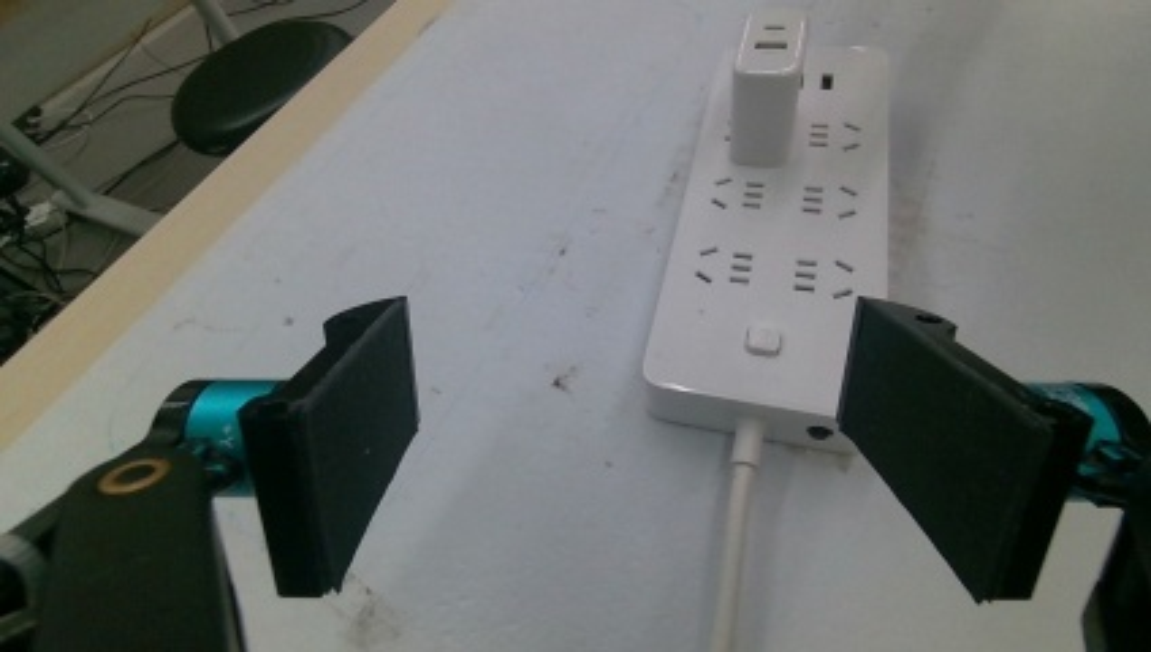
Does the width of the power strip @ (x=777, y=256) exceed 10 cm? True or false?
false
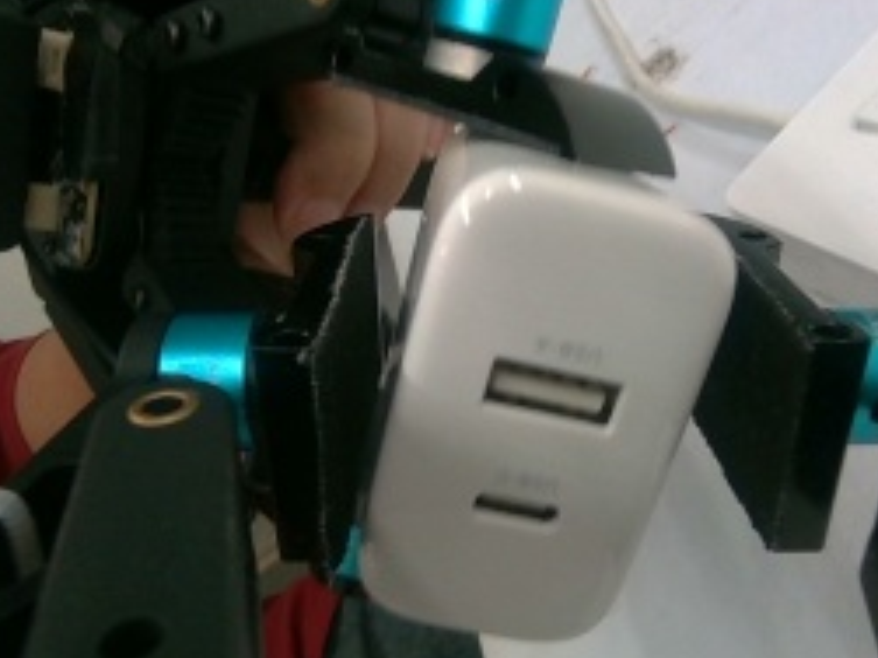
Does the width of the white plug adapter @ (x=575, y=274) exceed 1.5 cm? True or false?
true
